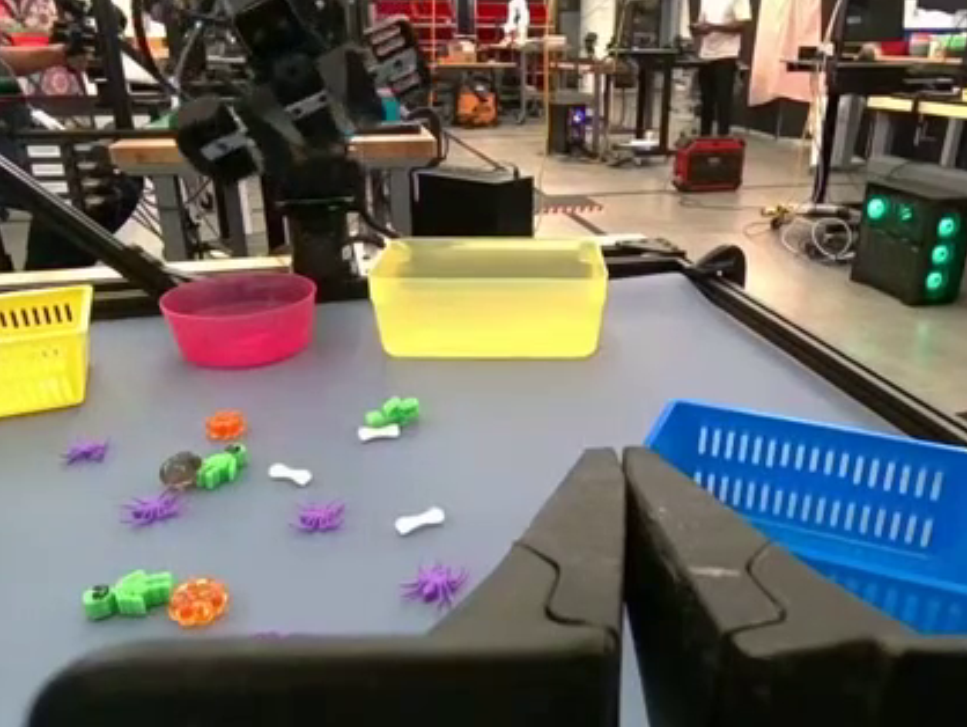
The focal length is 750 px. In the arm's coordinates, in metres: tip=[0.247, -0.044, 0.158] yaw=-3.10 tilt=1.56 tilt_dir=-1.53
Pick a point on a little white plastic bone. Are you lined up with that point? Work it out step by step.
Little white plastic bone: pixel (433, 517)
Spot straight below the gripper: below the image
Gap right in the image: about -0.068 m
Gap up in the image: about 0.240 m
Image right, in the arm's axes = (cos(yaw), sin(yaw)) = (cos(-3.10), sin(-3.10)) = (-0.999, -0.042)
Image up, in the arm's axes = (-sin(yaw), cos(yaw)) = (0.042, -0.999)
Move = gap right * image right + gap up * image up = -0.068 * (-0.999, -0.042) + 0.240 * (0.042, -0.999) = (0.078, -0.237) m
Target = tip + move = (0.247, -0.044) + (0.078, -0.237) = (0.325, -0.281) m
Distance to move = sqrt(0.078^2 + (-0.237)^2) = 0.250 m
Lined up (within 0.02 m)? 0.250 >= 0.02, so no
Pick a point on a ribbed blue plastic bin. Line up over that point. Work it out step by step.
Ribbed blue plastic bin: pixel (880, 505)
Spot straight below the gripper: below the image
Gap right in the image: about 0.153 m
Gap up in the image: about 0.223 m
Image right, in the arm's axes = (cos(yaw), sin(yaw)) = (cos(-3.10), sin(-3.10)) = (-0.999, -0.042)
Image up, in the arm's axes = (-sin(yaw), cos(yaw)) = (0.042, -0.999)
Move = gap right * image right + gap up * image up = 0.153 * (-0.999, -0.042) + 0.223 * (0.042, -0.999) = (-0.143, -0.229) m
Target = tip + move = (0.247, -0.044) + (-0.143, -0.229) = (0.104, -0.273) m
Distance to move = sqrt((-0.143)^2 + (-0.229)^2) = 0.270 m
Already lined up (within 0.02 m)? 0.270 >= 0.02, so no
